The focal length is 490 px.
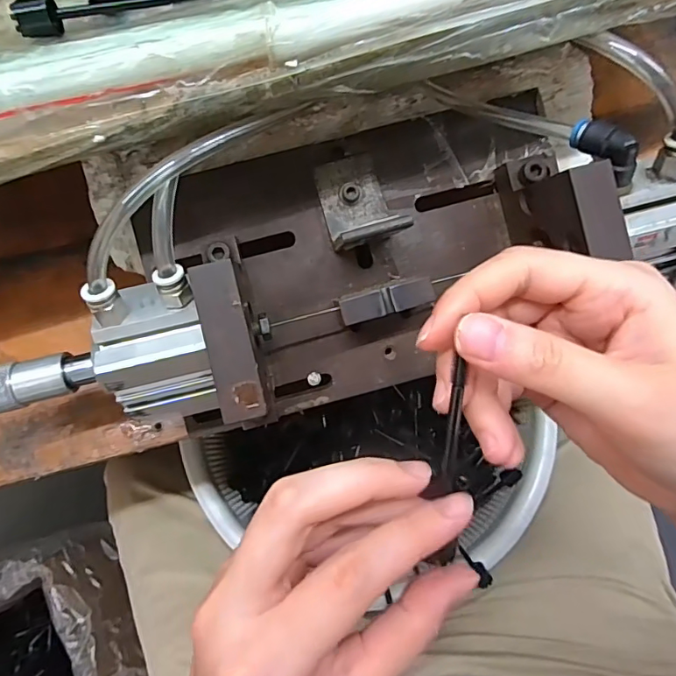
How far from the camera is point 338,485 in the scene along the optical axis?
164 millimetres

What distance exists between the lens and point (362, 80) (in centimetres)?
20.8

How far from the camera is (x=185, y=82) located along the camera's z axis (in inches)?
7.35

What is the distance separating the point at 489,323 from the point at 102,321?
0.17 m

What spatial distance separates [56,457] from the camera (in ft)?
0.97

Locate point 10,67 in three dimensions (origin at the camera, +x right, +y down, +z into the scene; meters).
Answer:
(-0.128, -0.106, 0.174)

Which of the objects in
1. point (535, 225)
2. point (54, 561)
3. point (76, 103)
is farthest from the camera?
point (54, 561)

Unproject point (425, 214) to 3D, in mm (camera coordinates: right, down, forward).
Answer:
(50, -73, 284)

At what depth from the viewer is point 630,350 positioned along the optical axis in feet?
0.56

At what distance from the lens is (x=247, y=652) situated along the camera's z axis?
151 millimetres

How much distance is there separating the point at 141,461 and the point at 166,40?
40.1 cm

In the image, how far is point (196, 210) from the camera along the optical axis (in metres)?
0.28

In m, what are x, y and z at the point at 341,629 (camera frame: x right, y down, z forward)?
(0.000, 0.084, 0.153)

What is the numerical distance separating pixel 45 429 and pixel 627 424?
1.000ft

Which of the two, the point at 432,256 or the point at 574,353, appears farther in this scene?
the point at 432,256

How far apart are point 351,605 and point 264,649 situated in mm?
28

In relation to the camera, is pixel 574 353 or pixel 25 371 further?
pixel 25 371

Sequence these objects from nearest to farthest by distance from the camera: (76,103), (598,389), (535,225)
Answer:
1. (598,389)
2. (76,103)
3. (535,225)

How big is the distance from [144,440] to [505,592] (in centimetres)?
31.9

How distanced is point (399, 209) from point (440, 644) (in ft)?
1.09

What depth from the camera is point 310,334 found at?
0.932 feet

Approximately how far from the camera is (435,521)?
0.17 meters

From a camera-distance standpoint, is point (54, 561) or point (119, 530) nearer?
point (119, 530)
